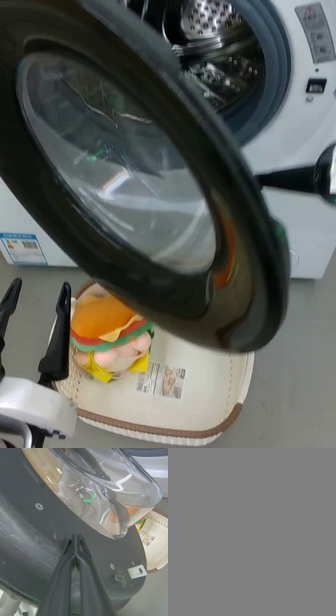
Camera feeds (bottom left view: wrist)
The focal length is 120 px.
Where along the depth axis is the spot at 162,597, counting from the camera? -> 51.8 cm
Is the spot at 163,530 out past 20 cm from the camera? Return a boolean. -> true
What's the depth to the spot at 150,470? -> 37.0 cm
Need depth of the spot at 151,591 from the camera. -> 54.7 cm
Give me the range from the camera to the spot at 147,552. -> 56.2 cm
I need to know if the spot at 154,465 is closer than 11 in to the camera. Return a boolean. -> false
